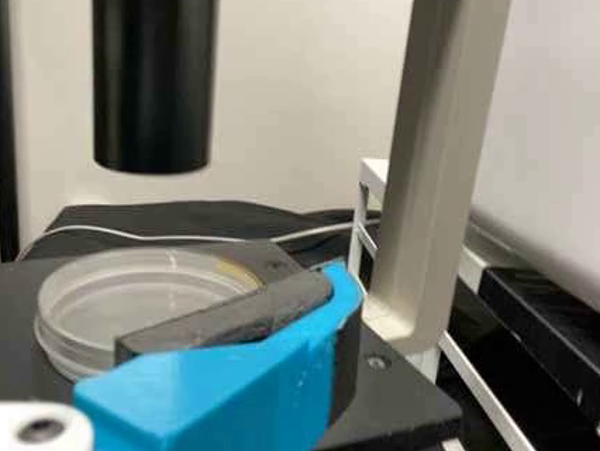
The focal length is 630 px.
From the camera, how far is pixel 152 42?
0.203 meters

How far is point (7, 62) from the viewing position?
895 millimetres

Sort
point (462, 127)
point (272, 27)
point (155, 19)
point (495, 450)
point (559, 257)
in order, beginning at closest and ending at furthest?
1. point (155, 19)
2. point (462, 127)
3. point (559, 257)
4. point (495, 450)
5. point (272, 27)

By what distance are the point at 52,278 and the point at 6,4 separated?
76.3 centimetres

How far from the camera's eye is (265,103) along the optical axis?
1032mm

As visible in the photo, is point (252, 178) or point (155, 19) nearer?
point (155, 19)

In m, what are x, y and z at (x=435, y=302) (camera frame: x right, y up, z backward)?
(0.065, -0.037, -0.313)

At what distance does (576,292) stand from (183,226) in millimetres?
687

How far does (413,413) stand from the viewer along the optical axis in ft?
0.781

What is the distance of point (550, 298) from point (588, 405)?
94 millimetres

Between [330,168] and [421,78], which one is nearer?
[421,78]

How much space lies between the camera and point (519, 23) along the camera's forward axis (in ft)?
1.327

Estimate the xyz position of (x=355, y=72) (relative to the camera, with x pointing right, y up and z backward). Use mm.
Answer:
(92, 252, -1047)

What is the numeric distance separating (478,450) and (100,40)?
1.422 ft

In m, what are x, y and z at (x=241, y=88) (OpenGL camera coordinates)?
(-0.095, 0.223, -1.016)

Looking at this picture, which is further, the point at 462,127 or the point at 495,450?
the point at 495,450

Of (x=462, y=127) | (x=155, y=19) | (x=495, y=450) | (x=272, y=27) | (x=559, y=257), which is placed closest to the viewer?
(x=155, y=19)

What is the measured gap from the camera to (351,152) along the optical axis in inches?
43.12

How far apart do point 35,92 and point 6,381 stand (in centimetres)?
83.1

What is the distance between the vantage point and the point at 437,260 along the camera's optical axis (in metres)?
0.305

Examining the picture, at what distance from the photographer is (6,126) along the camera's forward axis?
0.921 meters

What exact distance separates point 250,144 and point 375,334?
79.2cm

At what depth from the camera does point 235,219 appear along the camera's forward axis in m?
1.005
